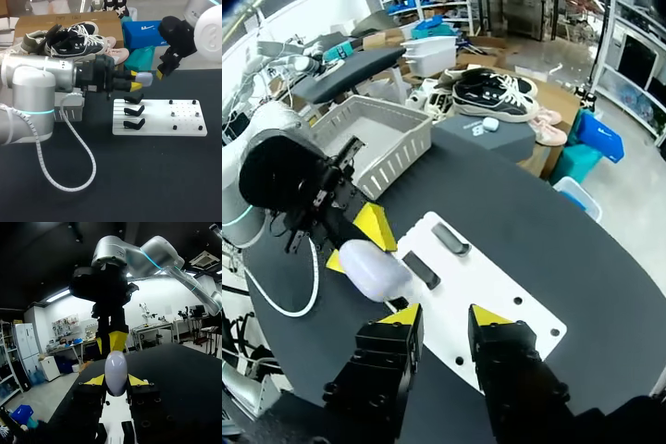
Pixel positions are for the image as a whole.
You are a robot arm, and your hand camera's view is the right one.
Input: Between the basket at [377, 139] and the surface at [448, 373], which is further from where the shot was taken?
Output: I think the basket at [377, 139].
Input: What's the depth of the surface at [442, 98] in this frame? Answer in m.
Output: It's 0.688 m away.
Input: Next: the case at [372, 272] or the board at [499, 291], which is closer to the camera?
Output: Looks like the case.
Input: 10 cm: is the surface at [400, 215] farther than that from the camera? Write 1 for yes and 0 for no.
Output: 1
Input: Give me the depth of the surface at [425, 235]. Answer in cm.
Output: About 31.3 cm.
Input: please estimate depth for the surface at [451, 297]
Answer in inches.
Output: Around 10.5 in.
